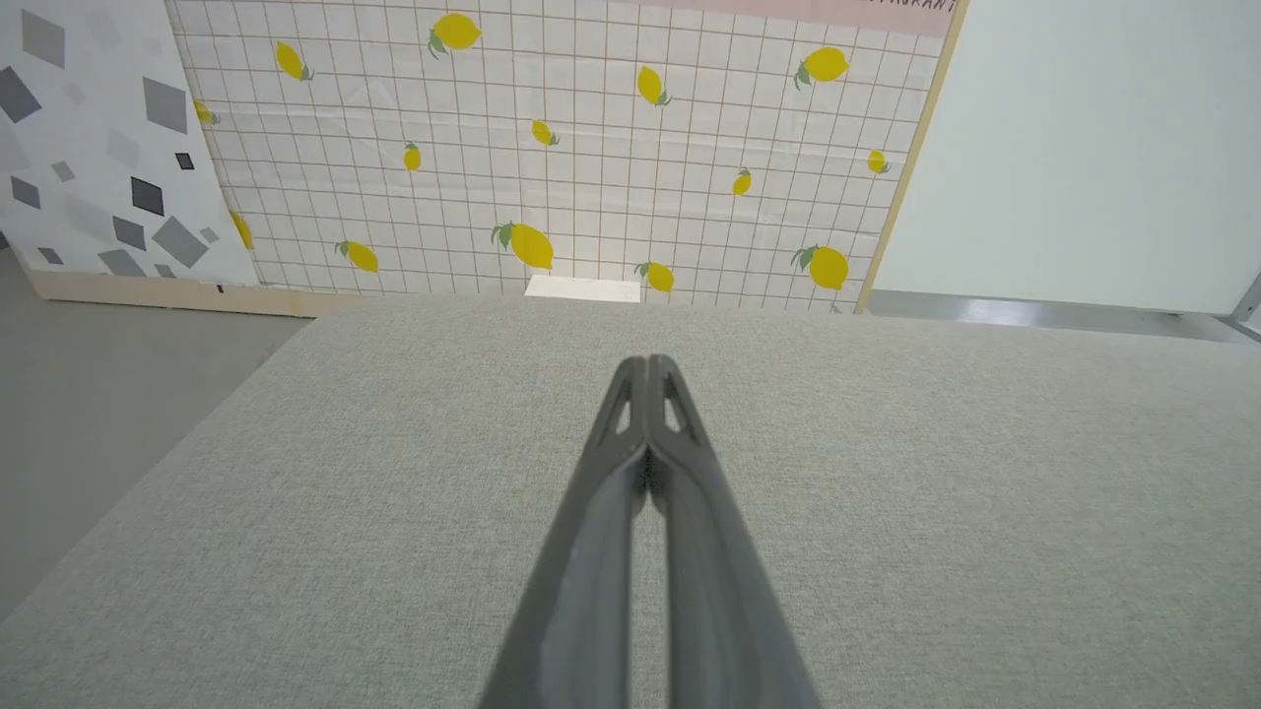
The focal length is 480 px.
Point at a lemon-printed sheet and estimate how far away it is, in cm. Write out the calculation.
Position in the image: (466, 146)
Edge pixels: (211, 148), (905, 157)
Size in the image = √((905 − 211)² + (157 − 148)²) = 694 px
Actual size ≈ 125.6 cm
Depth = focal length × actual size / size in the image = 480 × 125.6 / 694 = 86.9 cm
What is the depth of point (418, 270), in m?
0.98
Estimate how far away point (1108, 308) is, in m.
1.19
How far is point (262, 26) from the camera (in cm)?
73.8
